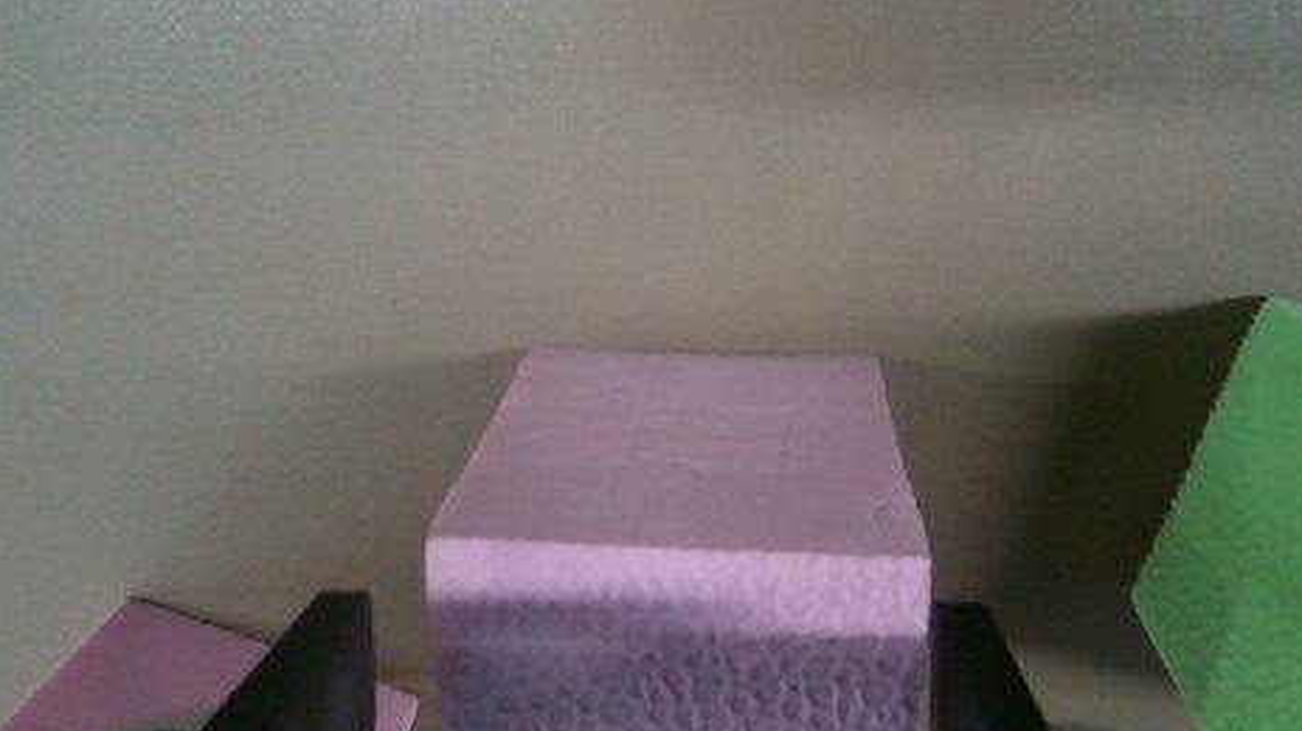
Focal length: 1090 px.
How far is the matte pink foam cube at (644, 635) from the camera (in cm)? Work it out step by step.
True size ≈ 5.9 cm
Edges: (434, 635), (926, 635)
Apparent size = 926 - 434 = 492 px
Distance = focal length * true size / apparent size = 1090 * 5.9 / 492 = 13.1 cm
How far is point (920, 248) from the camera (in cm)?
18.1
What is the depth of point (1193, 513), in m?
0.182
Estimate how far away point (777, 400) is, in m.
0.171
